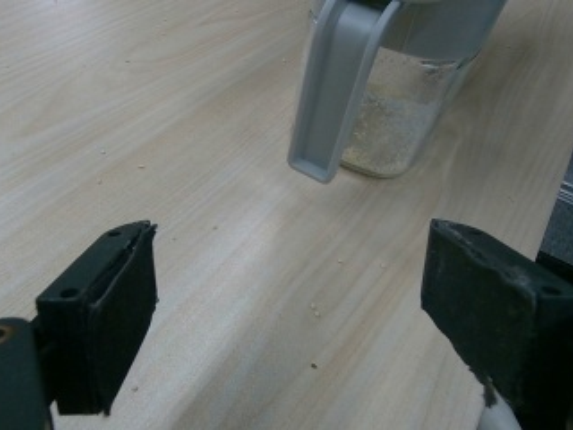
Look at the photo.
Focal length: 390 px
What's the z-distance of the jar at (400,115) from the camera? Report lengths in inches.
6.9 in
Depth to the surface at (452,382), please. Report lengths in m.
0.145 m
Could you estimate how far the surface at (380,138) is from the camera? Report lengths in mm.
185 mm
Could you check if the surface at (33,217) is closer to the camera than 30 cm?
Yes
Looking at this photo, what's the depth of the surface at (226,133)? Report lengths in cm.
21.5 cm
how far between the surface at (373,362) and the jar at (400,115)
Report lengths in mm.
104 mm
